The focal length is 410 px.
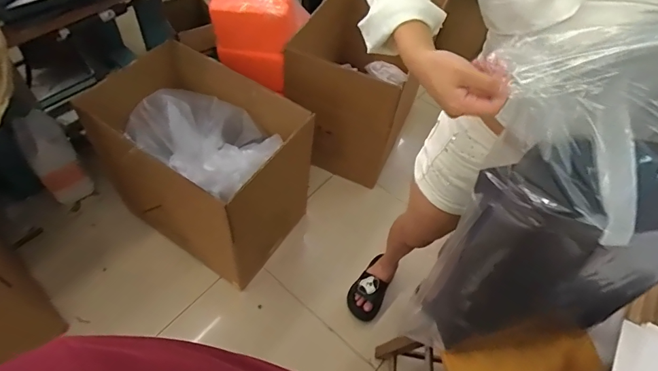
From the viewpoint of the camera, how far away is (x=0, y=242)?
137.3cm

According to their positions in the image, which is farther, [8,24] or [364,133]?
[364,133]

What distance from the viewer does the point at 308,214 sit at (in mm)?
1663

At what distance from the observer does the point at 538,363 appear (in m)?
0.768

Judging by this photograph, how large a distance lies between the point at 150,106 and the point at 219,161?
1.238 ft

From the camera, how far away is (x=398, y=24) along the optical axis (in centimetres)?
53.5

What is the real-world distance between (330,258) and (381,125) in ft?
1.785

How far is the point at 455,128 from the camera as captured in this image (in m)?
0.732

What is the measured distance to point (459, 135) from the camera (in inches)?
28.16

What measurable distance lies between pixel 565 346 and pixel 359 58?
5.096ft

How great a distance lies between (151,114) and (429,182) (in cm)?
107.2

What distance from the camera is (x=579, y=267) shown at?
0.528m

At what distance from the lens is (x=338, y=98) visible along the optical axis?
153.1cm

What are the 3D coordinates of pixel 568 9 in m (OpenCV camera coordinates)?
(0.273, -0.202, 0.481)

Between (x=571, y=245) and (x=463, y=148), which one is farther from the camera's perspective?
(x=463, y=148)

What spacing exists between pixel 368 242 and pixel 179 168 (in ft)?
2.522

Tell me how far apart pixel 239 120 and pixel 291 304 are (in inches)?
26.31

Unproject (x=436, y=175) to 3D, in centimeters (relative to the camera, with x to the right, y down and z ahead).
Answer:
(20.3, -2.0, 79.2)

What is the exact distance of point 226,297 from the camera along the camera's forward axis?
145.5 centimetres

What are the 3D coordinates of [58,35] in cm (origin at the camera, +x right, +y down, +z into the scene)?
(-75.3, -41.6, 109.3)

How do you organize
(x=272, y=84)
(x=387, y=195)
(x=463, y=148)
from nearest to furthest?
(x=463, y=148) → (x=272, y=84) → (x=387, y=195)

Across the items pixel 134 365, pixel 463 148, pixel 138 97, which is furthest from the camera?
pixel 138 97

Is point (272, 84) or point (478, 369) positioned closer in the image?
point (478, 369)
